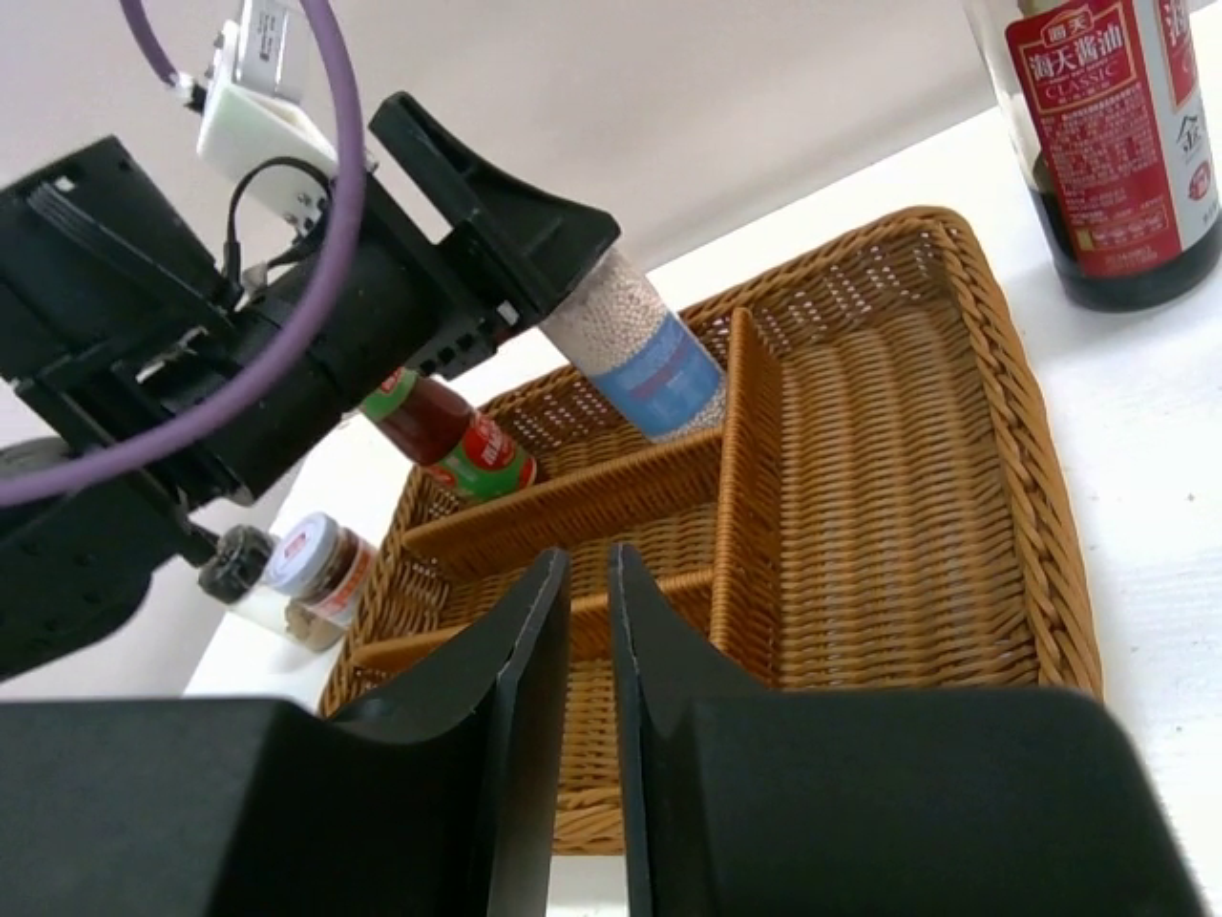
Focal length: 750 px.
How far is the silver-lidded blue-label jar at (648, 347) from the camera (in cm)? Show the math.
True size ~ 5.5 cm
Opposite edges: (602, 394), (679, 317)
Size in pixels = sqrt((679 - 602)**2 + (394 - 317)**2) = 109 px
Depth = focal length * true size / size in pixels = 750 * 5.5 / 109 = 37.8 cm
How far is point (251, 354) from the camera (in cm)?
25.1
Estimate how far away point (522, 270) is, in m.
0.30
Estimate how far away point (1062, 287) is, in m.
0.36
